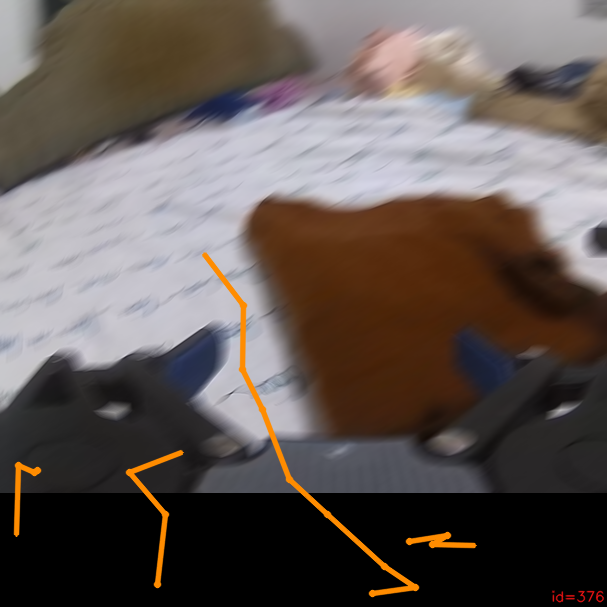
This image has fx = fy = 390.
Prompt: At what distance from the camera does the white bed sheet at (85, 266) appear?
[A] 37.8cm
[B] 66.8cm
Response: [A] 37.8cm

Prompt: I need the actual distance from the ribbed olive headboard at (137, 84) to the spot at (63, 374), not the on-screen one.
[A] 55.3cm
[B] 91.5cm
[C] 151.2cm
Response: [C] 151.2cm

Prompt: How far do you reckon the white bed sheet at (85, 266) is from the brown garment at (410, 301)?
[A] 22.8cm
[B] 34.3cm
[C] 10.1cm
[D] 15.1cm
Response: [B] 34.3cm

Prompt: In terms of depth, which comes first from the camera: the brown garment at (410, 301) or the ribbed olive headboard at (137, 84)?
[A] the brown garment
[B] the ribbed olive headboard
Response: [A] the brown garment

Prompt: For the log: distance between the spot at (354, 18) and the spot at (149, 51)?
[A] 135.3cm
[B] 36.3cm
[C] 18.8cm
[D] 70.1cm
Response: [A] 135.3cm

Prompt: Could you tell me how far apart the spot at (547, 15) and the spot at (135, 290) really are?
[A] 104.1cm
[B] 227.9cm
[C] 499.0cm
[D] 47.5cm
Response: [B] 227.9cm

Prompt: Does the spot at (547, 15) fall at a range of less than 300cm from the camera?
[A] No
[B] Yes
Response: [B] Yes

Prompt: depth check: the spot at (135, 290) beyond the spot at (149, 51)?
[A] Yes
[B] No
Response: [B] No

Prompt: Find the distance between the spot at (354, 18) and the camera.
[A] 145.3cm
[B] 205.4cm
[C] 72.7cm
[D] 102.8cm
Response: [B] 205.4cm

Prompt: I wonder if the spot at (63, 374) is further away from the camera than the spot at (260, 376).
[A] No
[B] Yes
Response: [A] No

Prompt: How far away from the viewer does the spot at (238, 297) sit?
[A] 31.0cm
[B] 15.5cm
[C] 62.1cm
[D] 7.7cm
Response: [A] 31.0cm

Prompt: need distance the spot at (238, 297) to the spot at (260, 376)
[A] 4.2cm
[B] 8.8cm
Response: [B] 8.8cm

